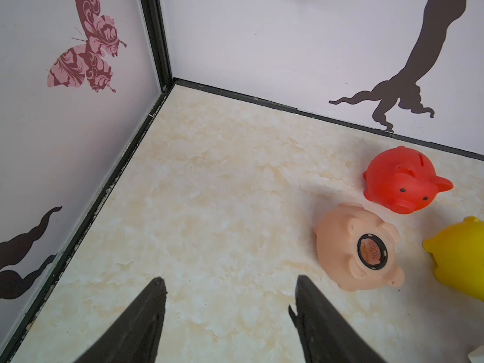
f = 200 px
Measuring in pixels up from the bottom edge of the photo, is the red piggy bank located at (404, 183) at a greater height than the peach-pink piggy bank located at (357, 241)?

yes

Is the peach-pink piggy bank located at (357, 241)'s pixel x-coordinate greater than half the image width?

yes

Pushing the yellow piggy bank located at (462, 247) over toward the peach-pink piggy bank located at (357, 241): left or right, camera view?

left

If a banner gradually covered the image from the bottom up, which of the yellow piggy bank located at (462, 247) or the red piggy bank located at (404, 183) would be hidden first?

the yellow piggy bank

